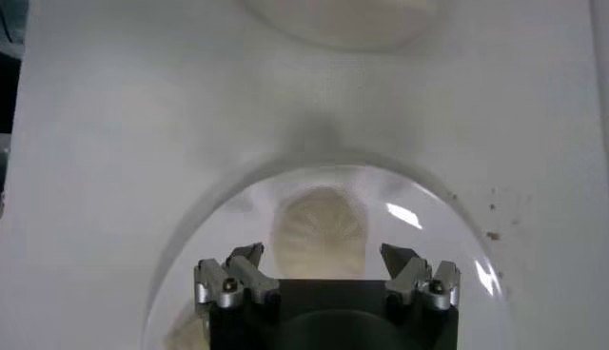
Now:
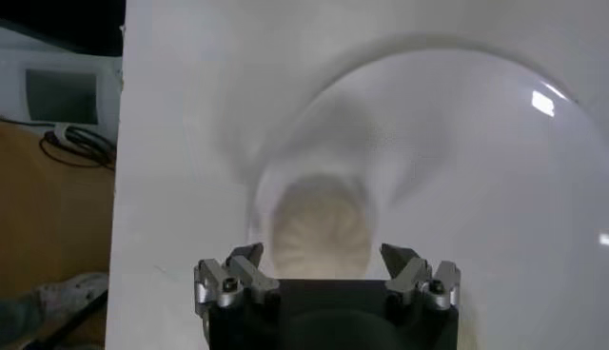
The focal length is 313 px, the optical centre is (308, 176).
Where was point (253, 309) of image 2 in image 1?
on the gripper
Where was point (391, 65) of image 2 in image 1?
[283, 177]
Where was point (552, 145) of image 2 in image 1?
[438, 240]
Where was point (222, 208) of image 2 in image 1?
[116, 334]
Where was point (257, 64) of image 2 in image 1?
[153, 180]
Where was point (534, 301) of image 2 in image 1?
out of view
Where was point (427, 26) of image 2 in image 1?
[317, 136]
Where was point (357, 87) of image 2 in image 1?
[252, 201]
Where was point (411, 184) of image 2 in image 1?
hidden
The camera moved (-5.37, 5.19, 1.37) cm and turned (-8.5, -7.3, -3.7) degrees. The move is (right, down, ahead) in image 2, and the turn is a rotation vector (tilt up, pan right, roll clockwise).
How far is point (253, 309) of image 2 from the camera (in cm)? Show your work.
In image 1: it moves with the camera, so can't triangulate
Estimated depth: about 14.2 cm
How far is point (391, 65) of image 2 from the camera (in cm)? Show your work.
In image 1: (283, 177)
Lens distortion: small
Without the rotation = (283, 177) rotated by (8.5, 7.3, 3.7) degrees = (324, 130)
Shift in x = 324 - 391 = -67 px
Pixels from centre = 324 - 308 = 16 px
Depth = (focal length * move right - pixels from centre * move ahead) / shift = (313 * (-5.37) - 16 * 1.37) / (-67) = (-1680.81 - 21.92) / (-67) = -1702.73 / (-67) = 25.4 cm
